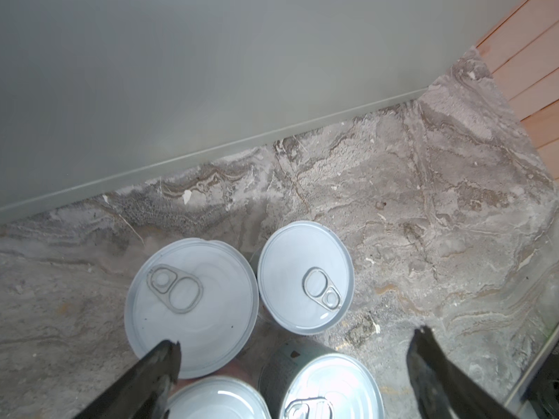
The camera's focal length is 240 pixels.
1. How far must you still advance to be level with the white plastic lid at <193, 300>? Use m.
0.047 metres
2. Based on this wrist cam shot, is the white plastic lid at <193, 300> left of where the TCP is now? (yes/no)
yes
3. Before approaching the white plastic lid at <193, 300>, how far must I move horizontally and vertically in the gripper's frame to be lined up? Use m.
left: 0.058 metres / down: 0.020 metres
